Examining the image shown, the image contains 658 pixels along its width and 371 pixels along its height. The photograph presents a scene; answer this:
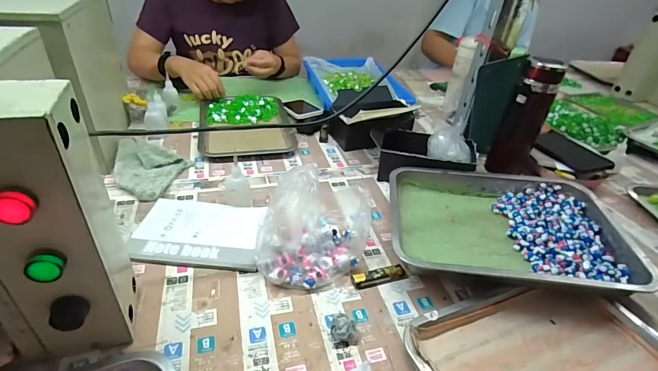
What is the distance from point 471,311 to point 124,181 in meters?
0.595

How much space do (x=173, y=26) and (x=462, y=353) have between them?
3.523 ft

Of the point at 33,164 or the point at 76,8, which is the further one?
the point at 76,8

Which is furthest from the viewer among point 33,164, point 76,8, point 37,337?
point 76,8

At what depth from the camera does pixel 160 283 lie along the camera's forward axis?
477mm

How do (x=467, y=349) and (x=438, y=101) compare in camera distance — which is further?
(x=438, y=101)

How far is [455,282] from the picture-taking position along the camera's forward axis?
1.712 ft

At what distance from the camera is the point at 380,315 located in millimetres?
468

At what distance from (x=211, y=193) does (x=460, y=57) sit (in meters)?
0.665

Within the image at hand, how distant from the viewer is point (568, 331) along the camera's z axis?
18.34 inches

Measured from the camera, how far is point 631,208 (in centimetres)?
65.5

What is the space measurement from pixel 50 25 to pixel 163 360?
1.632 feet

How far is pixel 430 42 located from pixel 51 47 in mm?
1132

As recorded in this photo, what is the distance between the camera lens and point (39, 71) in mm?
443

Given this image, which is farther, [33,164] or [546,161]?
[546,161]

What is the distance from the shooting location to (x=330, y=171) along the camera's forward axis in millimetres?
737

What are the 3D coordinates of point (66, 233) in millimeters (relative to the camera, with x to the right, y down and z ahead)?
(-227, 41, 310)

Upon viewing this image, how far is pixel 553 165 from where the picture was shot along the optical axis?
0.685 meters

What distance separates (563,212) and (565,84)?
835 mm

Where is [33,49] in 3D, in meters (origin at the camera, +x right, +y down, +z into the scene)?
(-0.358, -0.165, 0.435)

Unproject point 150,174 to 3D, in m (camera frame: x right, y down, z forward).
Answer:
(-0.327, -0.021, 0.658)

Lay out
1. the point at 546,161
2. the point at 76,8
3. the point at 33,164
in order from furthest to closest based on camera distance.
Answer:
1. the point at 546,161
2. the point at 76,8
3. the point at 33,164

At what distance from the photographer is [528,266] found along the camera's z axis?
1.707 feet
